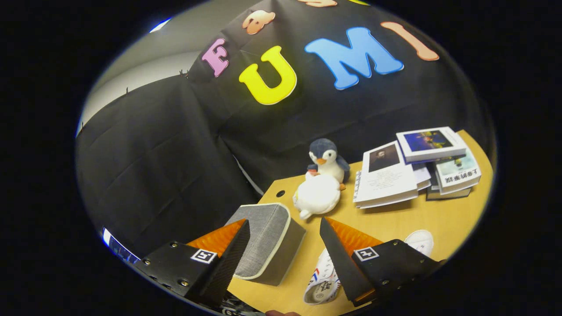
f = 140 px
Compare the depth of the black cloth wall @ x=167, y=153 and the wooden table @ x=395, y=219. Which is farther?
The black cloth wall
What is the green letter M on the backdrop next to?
The letter M is blue, not green, and it sits between the U and the I.
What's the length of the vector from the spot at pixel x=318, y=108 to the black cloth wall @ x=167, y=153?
105.2cm
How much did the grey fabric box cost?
Can't tell from the photo.
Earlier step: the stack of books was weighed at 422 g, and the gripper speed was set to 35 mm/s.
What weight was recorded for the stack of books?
422 g
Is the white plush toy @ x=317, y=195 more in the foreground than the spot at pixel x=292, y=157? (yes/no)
Yes
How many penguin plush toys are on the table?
One penguin
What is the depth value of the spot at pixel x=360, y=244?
8.5cm
